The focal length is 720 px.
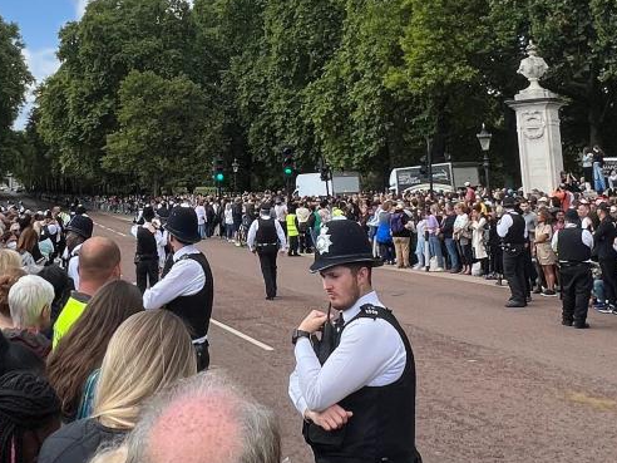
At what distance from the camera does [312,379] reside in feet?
10.1

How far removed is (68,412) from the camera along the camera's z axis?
9.91ft

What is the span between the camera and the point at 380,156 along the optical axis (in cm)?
3597

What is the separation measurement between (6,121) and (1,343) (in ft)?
160

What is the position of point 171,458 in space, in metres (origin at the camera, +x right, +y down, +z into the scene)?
(-0.28, 0.46, 1.45)

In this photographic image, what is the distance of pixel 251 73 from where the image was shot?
4326cm

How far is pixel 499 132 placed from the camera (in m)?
35.0

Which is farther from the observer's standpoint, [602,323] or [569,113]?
[569,113]

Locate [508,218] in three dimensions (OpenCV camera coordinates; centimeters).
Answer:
(386, -25, 1453)

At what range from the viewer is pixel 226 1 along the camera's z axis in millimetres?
44478

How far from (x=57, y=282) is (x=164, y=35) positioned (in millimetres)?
47344

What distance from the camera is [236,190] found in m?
53.4

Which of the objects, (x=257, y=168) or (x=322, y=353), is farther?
(x=257, y=168)

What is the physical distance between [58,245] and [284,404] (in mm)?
7870

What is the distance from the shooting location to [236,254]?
27.3 m

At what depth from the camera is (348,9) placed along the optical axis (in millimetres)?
32903

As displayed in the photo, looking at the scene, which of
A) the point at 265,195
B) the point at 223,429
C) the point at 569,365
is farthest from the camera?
the point at 265,195

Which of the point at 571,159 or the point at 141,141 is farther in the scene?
the point at 141,141

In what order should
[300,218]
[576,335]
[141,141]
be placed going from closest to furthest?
[576,335]
[300,218]
[141,141]

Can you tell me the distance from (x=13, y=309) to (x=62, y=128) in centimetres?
5099

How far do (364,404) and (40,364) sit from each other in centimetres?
141

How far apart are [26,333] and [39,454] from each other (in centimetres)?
155

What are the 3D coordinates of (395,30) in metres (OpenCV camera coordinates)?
(3.47, -8.15, 29.77)
